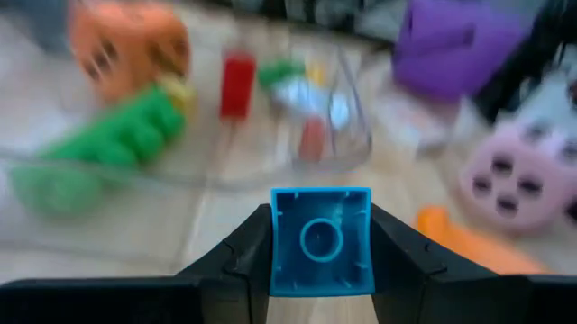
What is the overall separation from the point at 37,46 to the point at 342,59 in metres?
0.432

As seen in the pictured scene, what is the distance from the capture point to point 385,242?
78mm

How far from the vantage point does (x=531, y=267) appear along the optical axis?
205mm

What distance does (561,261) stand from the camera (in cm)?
25.6

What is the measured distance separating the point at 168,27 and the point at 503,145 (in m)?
0.320

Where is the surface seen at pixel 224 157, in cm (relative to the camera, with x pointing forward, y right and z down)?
(26.5, -6.1, -0.7)

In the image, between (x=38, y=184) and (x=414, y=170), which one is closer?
(x=38, y=184)

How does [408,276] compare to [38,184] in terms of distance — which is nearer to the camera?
[408,276]

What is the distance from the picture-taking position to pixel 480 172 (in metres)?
0.270

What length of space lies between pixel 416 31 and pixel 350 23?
0.736 ft

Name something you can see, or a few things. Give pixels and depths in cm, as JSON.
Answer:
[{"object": "small teal brick", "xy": [322, 240], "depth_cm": 9.0}]

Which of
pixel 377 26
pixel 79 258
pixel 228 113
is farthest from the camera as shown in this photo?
pixel 377 26

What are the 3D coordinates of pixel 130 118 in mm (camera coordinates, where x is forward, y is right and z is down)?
(217, -120, -35)

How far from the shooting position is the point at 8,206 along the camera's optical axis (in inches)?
7.26

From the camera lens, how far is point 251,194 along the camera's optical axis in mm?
238

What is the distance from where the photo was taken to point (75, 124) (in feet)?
0.834

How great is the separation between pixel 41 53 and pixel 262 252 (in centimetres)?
39.9

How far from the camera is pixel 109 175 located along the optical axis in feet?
0.644
